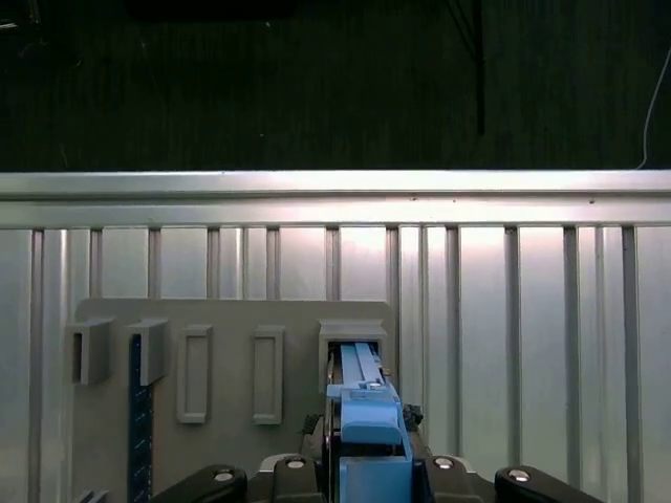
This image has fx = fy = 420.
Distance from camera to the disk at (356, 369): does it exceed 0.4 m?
no

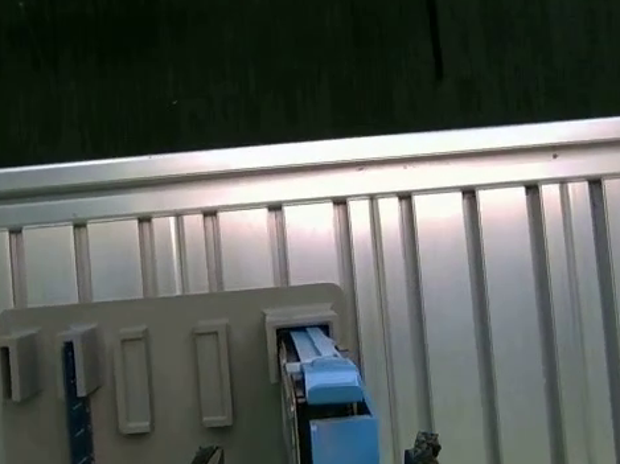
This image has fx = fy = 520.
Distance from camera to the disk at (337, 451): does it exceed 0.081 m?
yes

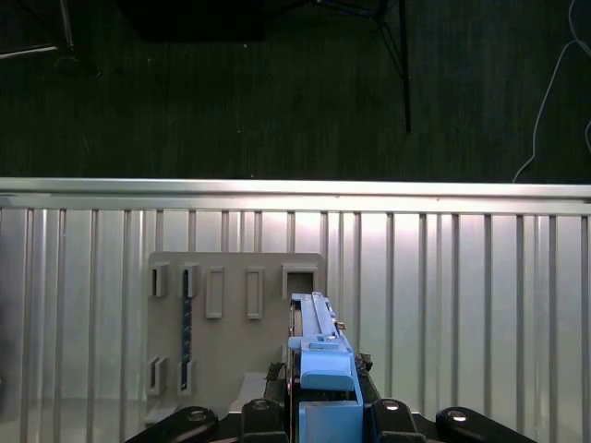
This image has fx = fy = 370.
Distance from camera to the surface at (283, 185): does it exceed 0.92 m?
no

